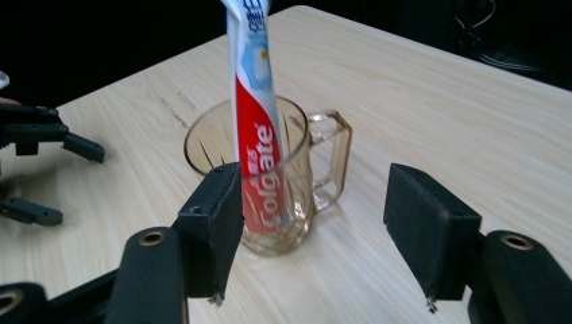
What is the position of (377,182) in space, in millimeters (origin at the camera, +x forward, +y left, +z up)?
(264, -82, -19)

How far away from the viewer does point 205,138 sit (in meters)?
0.194

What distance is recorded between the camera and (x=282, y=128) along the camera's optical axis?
0.212 meters

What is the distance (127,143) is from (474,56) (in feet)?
5.356

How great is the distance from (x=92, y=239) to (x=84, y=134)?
6.98 inches

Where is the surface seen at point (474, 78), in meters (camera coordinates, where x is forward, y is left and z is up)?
(0.344, -0.223, 0.098)

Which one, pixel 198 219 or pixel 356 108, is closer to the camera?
pixel 198 219

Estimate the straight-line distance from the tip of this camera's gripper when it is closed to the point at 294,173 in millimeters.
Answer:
59

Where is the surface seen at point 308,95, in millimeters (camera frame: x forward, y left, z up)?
(367, -28, 83)

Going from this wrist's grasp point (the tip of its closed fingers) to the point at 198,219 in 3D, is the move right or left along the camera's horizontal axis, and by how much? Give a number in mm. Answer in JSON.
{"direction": "left", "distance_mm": 29}

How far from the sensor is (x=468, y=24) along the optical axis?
1.279m

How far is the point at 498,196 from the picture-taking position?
0.238m

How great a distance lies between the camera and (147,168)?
31.8cm

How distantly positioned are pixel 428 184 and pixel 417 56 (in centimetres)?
37.1

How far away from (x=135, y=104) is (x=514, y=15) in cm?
178.8

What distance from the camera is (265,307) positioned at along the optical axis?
206 millimetres

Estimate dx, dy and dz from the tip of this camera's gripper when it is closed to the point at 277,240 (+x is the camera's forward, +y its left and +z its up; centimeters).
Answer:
(9.9, 1.5, -5.0)

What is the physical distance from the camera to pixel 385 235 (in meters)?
0.229

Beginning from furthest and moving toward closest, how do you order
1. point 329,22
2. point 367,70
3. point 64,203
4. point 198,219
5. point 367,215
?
point 329,22 > point 367,70 > point 64,203 > point 367,215 > point 198,219

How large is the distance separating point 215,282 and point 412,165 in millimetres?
241

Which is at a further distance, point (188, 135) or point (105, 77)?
point (105, 77)

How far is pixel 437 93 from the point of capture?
334 mm

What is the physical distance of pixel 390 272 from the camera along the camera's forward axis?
211 mm

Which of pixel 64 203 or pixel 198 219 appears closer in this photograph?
pixel 198 219

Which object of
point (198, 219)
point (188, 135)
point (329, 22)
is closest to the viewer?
point (198, 219)

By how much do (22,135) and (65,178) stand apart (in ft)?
0.204

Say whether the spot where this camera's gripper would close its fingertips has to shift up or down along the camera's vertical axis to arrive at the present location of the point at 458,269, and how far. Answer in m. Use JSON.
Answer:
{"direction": "down", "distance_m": 0.020}
